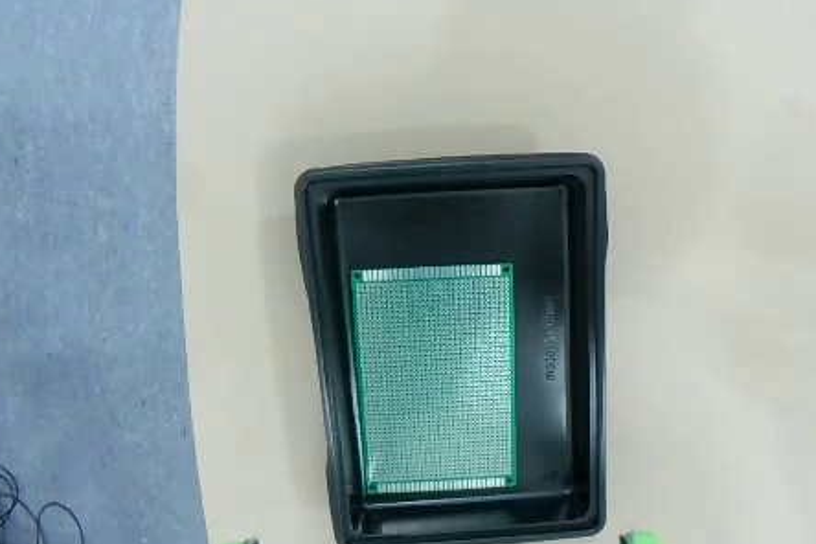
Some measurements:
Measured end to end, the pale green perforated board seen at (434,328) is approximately 4.6 inches.
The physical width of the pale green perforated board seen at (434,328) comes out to 3.1 inches.
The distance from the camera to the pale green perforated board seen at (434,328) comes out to 12.8 inches.
